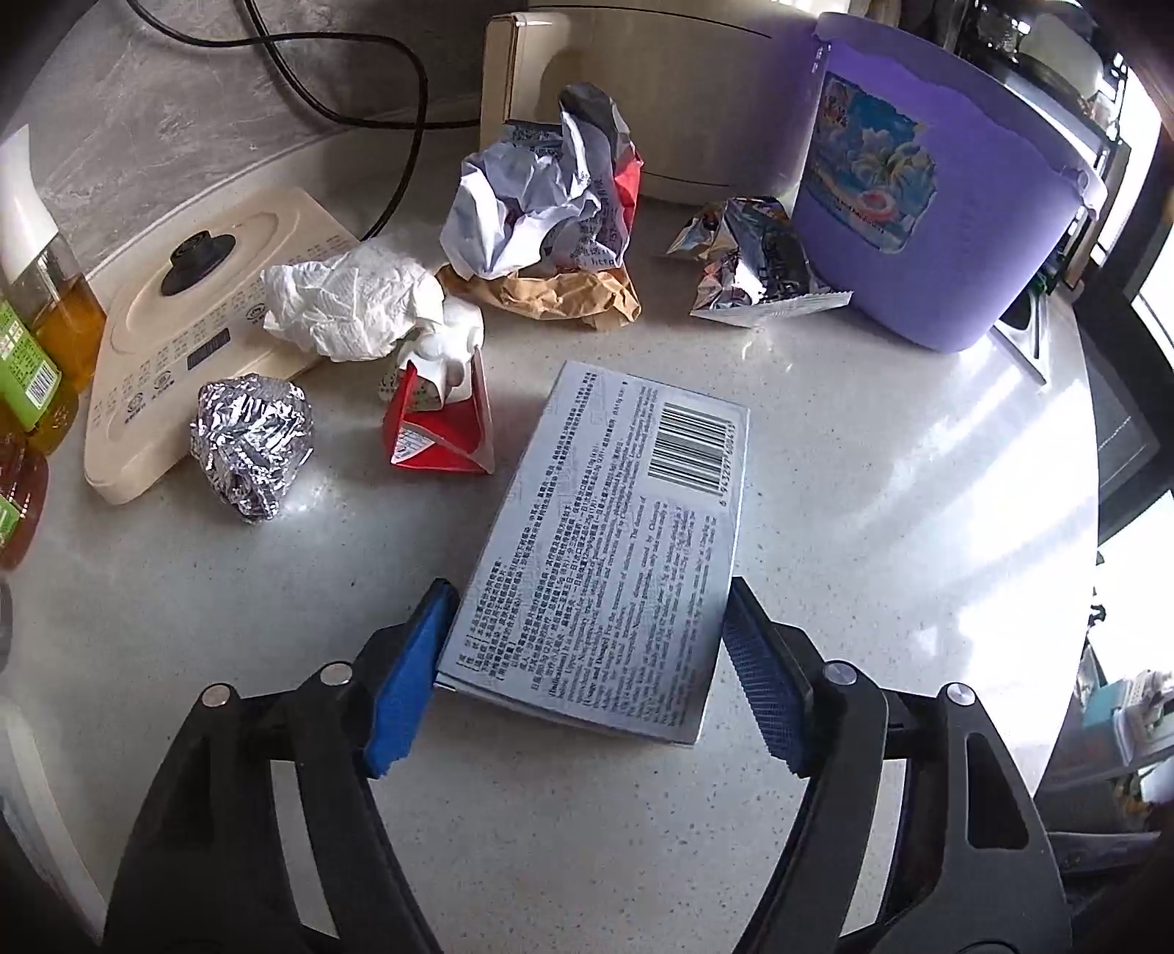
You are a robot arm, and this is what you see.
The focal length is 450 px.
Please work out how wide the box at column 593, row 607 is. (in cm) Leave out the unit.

6.1

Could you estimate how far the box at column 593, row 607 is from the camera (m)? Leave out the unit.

0.101

